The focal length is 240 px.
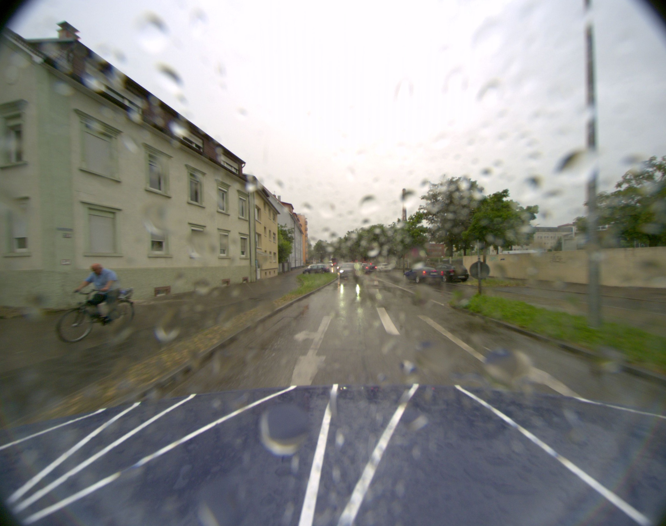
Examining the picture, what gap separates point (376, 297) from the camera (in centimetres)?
1076

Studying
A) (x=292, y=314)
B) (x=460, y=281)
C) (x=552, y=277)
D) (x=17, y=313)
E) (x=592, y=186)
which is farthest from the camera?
(x=460, y=281)

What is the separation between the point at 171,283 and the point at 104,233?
3899 millimetres

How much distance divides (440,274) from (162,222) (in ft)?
55.3

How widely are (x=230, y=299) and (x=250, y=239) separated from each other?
34.9 ft

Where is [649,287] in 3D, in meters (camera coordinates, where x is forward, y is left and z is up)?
(10.69, -14.49, -1.11)

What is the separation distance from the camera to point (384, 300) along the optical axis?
32.3 ft

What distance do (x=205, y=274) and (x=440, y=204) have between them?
92.1 feet

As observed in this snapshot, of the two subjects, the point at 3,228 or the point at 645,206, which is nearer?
the point at 3,228

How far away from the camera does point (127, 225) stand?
11274 mm

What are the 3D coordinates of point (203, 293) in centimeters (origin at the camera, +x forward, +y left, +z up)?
(1483, 802, -187)

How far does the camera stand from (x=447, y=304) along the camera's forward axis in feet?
28.1

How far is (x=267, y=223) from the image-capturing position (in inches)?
1090

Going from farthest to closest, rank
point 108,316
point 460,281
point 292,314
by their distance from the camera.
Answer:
point 460,281 > point 292,314 > point 108,316

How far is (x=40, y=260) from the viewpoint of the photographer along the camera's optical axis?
8.92 m

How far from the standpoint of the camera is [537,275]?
1569 cm

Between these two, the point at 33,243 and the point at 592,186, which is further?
the point at 33,243

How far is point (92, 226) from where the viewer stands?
10.0 meters

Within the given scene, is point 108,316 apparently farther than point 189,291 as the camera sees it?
No

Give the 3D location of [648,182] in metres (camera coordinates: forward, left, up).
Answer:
(12.66, -17.04, 4.35)

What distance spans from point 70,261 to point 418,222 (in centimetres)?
2764

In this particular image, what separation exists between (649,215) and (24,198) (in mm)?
26575

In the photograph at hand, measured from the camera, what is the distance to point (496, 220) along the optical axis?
14.8 meters
